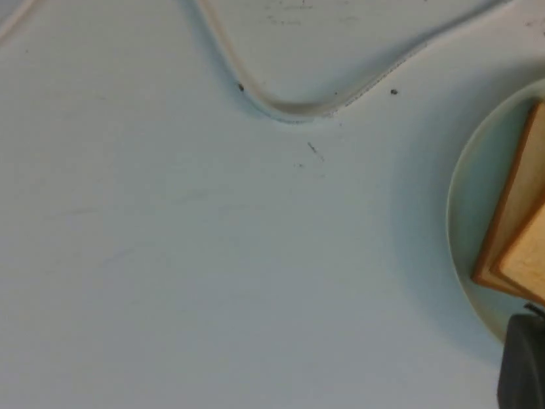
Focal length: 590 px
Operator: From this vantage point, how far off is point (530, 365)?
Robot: 3.7 inches
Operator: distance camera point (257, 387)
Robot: 13.6 inches
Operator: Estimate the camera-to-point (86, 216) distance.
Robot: 14.2 inches
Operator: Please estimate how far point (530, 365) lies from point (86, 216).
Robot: 12.1 inches
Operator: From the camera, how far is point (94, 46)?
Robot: 14.6 inches
